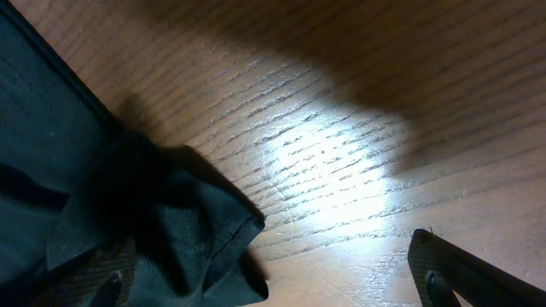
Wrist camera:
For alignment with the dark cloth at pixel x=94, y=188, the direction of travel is left.
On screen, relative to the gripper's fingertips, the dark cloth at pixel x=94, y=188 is higher.
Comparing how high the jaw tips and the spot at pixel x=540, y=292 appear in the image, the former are higher.
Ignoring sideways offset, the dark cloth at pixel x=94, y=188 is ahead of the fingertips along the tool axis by 2.6 cm.
